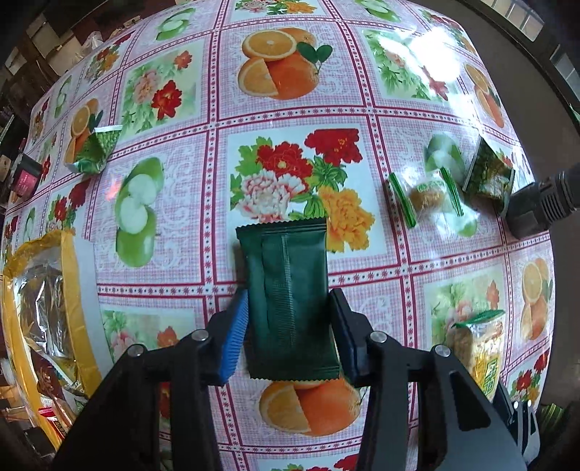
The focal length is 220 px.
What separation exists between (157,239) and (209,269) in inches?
1.73

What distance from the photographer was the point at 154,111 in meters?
0.142

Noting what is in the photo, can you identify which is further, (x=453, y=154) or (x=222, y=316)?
(x=453, y=154)

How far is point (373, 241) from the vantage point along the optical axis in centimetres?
13.1

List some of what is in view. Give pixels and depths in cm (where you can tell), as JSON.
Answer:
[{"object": "green pouch", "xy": [489, 178]}, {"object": "clear-wrapped cookie", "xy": [426, 196]}, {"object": "dark green snack packet", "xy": [288, 297], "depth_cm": 11.1}, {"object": "yellow-rimmed snack tray", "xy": [69, 275]}]

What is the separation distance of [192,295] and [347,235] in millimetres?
101

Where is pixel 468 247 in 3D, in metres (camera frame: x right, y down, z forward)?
(0.137, 0.006, 0.128)

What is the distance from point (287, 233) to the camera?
119mm

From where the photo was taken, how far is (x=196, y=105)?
5.46 inches

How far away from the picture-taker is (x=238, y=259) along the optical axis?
12.9 cm

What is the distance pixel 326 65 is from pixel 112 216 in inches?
8.03

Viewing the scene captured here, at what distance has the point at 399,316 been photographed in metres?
0.121

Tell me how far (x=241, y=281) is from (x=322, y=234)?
0.054 metres

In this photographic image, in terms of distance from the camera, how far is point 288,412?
0.356 feet

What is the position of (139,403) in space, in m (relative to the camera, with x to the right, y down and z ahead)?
(-0.044, 0.049, 0.041)

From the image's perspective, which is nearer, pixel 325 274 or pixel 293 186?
pixel 325 274

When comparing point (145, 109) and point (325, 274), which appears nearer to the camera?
point (325, 274)

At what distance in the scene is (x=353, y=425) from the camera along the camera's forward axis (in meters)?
0.105
